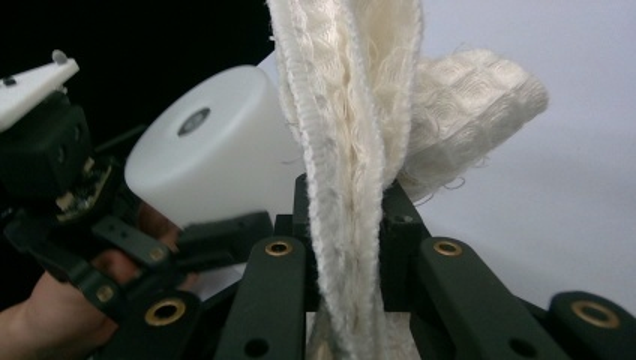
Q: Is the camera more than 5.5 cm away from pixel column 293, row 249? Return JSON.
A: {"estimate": true}
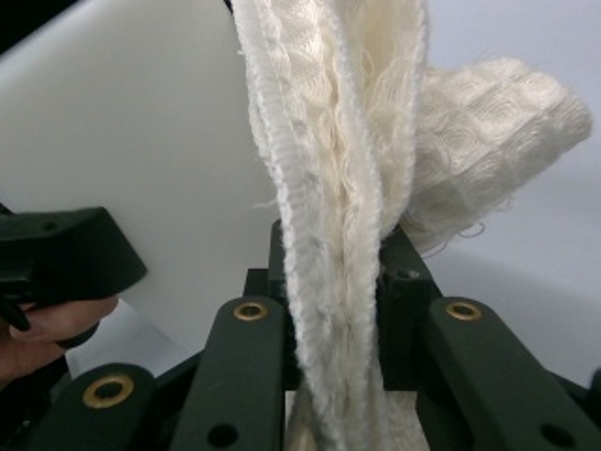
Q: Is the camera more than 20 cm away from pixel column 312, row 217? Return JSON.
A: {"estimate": false}
